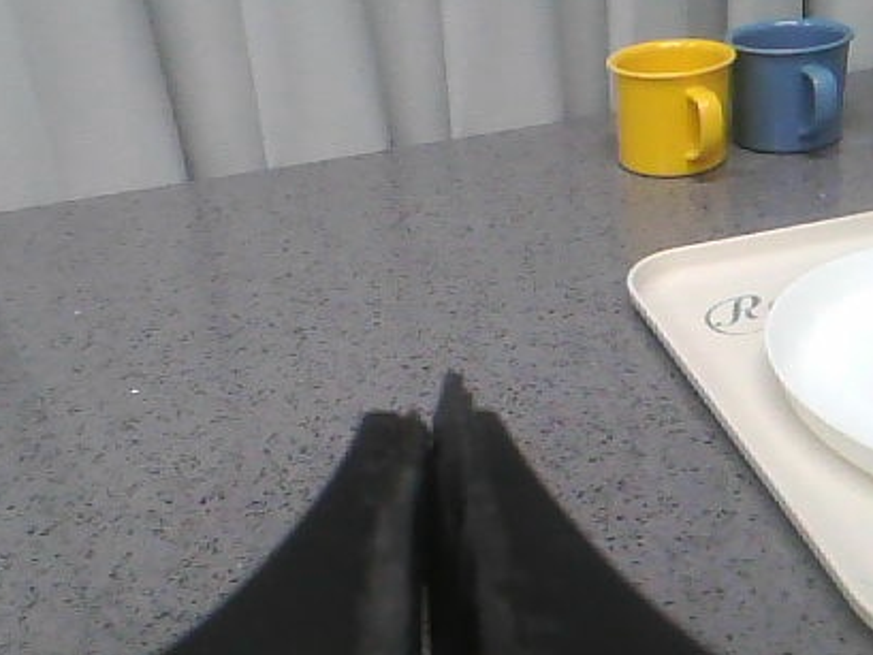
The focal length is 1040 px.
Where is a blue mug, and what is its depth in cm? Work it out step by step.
Position in the image: (790, 60)
Endpoints: (734, 86), (845, 84)
Span in the image = √((845 − 734)² + (86 − 84)²) = 111 px
Actual span ≈ 6.4 cm
Depth = focal length × actual span ÷ span in the image = 1040 × 6.4 ÷ 111 = 60.0 cm
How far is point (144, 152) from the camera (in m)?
0.734
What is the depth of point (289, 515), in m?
0.392
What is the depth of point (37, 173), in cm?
72.7
